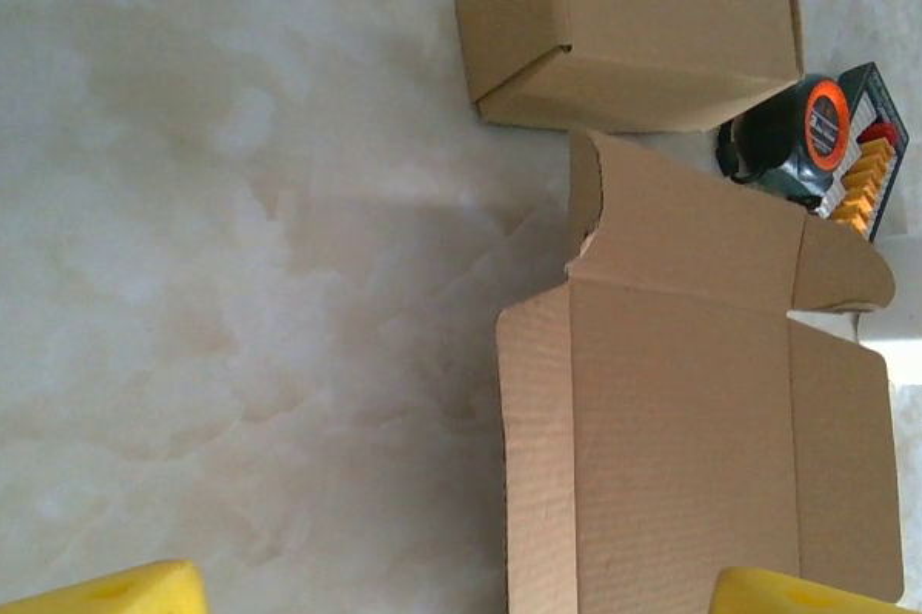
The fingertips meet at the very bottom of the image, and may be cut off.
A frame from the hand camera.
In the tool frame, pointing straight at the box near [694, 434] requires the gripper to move down.
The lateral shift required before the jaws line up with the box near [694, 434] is 9.3 centimeters right.
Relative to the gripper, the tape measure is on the right.
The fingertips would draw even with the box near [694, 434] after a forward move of 13.5 centimeters.
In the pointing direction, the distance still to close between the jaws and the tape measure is 25.6 centimeters.
